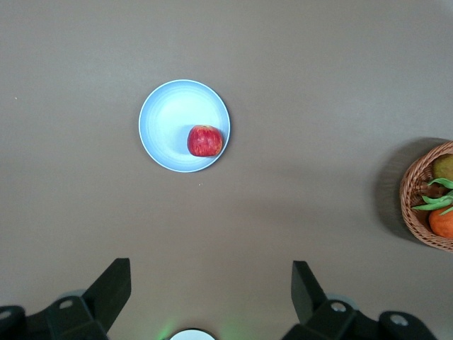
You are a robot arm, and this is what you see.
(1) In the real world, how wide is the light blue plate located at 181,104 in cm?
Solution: 19.8 cm
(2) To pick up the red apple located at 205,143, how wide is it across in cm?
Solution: 7.0 cm
